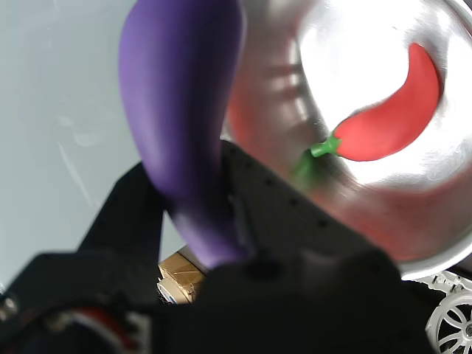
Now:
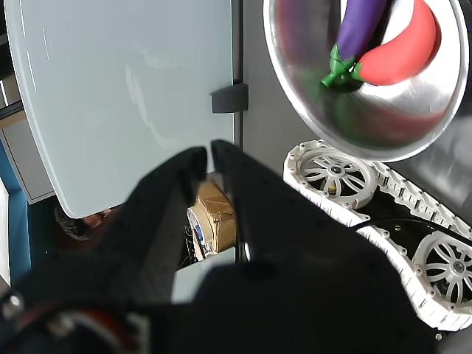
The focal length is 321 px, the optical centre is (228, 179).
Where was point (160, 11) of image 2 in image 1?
[75, 94]
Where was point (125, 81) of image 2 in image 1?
[55, 186]
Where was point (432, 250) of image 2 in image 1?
[443, 321]
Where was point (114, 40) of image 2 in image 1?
[32, 143]
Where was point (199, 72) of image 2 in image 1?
[135, 154]
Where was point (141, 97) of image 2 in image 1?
[78, 199]
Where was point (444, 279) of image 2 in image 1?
[459, 348]
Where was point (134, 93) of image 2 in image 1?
[69, 197]
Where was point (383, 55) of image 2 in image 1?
[371, 126]
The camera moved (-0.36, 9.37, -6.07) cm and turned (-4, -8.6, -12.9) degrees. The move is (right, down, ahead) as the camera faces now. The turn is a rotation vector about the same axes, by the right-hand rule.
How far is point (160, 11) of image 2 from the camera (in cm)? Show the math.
Match in image 1: (75, 94)
Lens distortion: too large to triangulate
Depth ≈ 43.4 cm
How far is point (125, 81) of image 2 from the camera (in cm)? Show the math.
Match in image 1: (55, 186)
Lens distortion: too large to triangulate
Depth ≈ 47.1 cm
